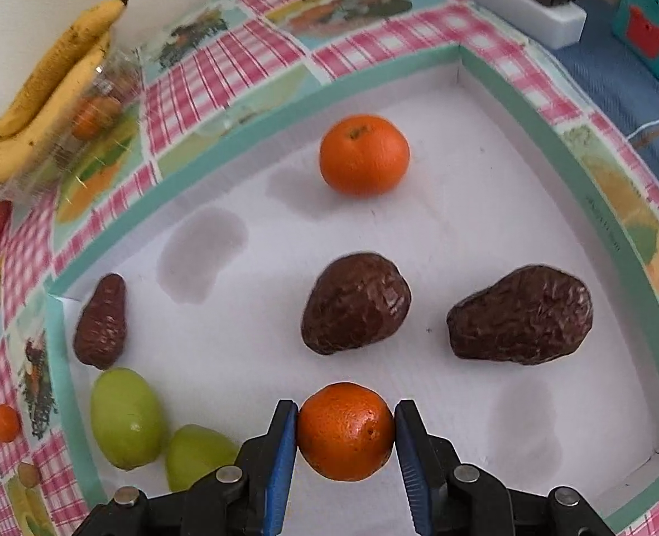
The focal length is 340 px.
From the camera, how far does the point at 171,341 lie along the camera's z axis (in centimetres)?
16.1

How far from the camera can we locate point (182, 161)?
0.192 m

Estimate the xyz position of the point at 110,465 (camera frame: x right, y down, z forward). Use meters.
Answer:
(-0.135, 0.111, 0.150)

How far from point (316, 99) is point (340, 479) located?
16.5 centimetres

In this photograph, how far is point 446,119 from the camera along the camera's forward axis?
159 mm

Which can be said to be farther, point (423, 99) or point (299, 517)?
point (423, 99)

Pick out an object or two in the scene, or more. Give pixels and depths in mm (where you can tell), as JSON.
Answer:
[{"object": "orange", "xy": [346, 431], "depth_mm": 96}, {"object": "white tray", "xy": [642, 329]}]

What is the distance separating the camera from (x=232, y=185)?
0.178 m

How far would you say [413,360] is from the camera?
0.130 meters

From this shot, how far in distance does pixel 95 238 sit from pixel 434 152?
189mm

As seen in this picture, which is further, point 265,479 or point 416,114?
point 416,114

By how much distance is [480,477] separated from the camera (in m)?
0.064

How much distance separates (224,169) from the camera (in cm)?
17.0

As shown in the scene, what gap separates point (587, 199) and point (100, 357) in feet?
0.801

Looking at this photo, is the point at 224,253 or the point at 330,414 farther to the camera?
the point at 224,253

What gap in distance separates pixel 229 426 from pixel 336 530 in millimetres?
68

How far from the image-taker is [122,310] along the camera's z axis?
166 mm

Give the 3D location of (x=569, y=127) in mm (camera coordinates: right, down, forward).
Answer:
(130, -85, 145)
